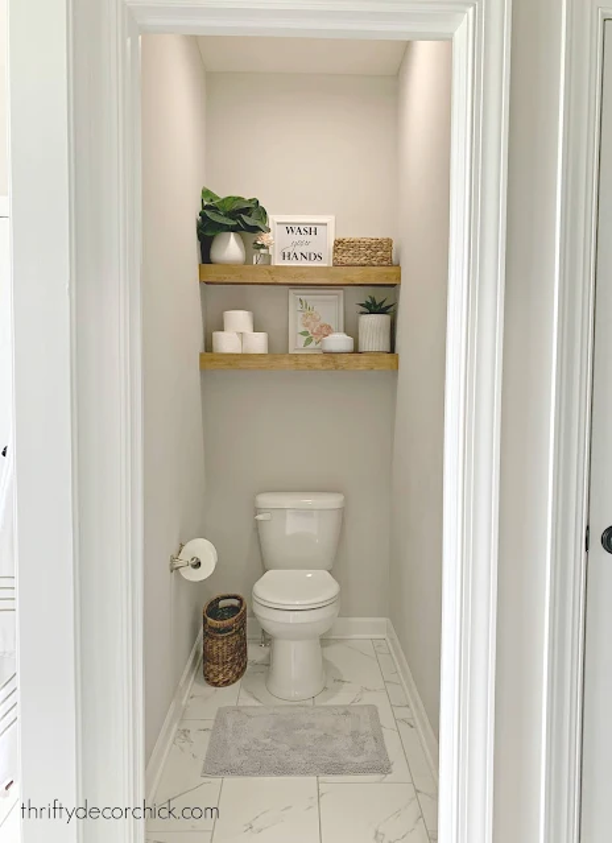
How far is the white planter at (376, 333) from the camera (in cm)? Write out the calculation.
Edge pixels: (374, 313), (374, 352)
Actual span ≈ 17.6 cm
Apparent span = 352 - 313 = 39 px
Focal length ≈ 620 px
Depth = focal length * actual span / apparent span = 620 * 17.6 / 39 = 279.8 cm
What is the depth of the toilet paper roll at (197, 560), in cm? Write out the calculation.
Edge pixels: (198, 537), (198, 582)
Actual span ≈ 16.7 cm
Apparent span = 582 - 537 = 45 px
Depth = focal length * actual span / apparent span = 620 * 16.7 / 45 = 230.1 cm
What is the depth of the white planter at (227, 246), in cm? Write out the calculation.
Edge pixels: (210, 249), (245, 249)
Actual span ≈ 15.9 cm
Apparent span = 245 - 210 = 35 px
Depth = focal length * actual span / apparent span = 620 * 15.9 / 35 = 281.7 cm
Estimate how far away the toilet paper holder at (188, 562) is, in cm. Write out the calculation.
Edge pixels: (170, 561), (200, 561)
Actual span ≈ 11.1 cm
Apparent span = 200 - 170 = 30 px
Depth = focal length * actual span / apparent span = 620 * 11.1 / 30 = 229.4 cm
